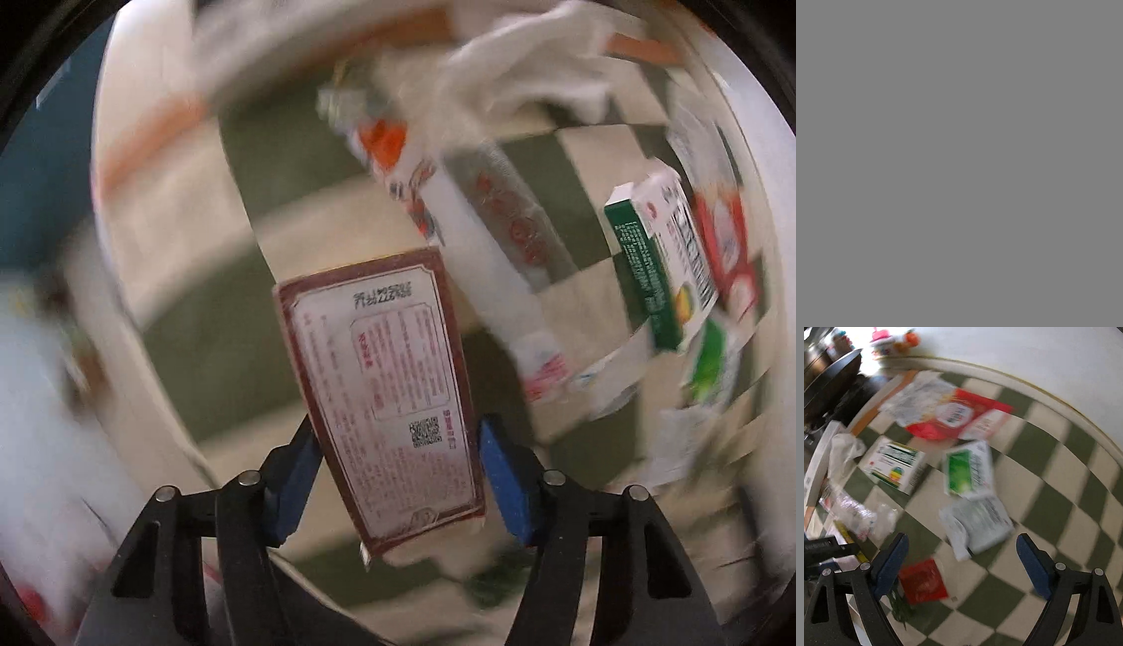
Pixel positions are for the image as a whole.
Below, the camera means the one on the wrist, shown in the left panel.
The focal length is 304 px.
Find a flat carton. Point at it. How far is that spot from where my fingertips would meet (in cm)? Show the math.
Where the fingertips would meet: at (396, 415), depth ≈ 13.1 cm
Flat carton: at (383, 393), depth ≈ 9.9 cm
Forward = object depth - fingertip depth = 9.9 - 13.1 = -3.2 cm
Right of the fingertips ≈ -0.4 cm
Down from the fingertips ≈ -1.6 cm
Total distance = √(forward² + right² + down²) = √((-3.2)² + (-0.4)² + (-1.6)²) = 3.6 cm
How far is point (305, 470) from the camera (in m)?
0.087
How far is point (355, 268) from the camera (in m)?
0.093
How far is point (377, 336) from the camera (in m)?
0.096
